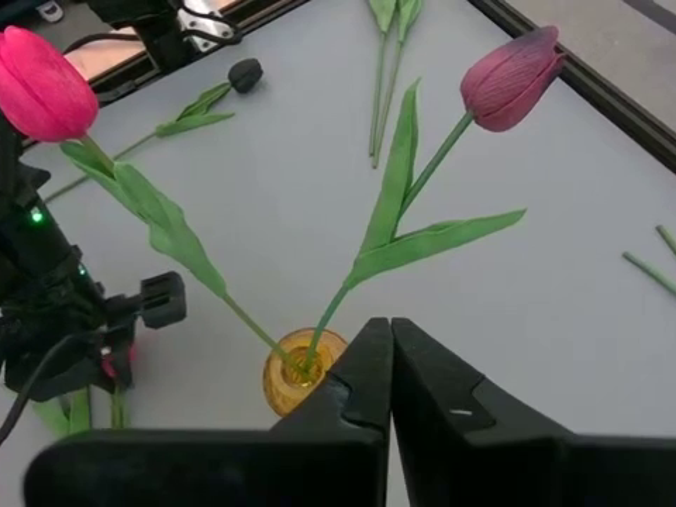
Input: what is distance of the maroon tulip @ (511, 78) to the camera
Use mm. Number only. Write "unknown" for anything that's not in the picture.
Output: 188
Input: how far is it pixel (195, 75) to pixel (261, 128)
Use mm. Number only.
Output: 141
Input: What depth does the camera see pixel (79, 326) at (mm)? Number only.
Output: 349
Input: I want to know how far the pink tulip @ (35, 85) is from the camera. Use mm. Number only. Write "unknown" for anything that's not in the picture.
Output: 193
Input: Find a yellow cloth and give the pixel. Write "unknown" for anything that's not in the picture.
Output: unknown
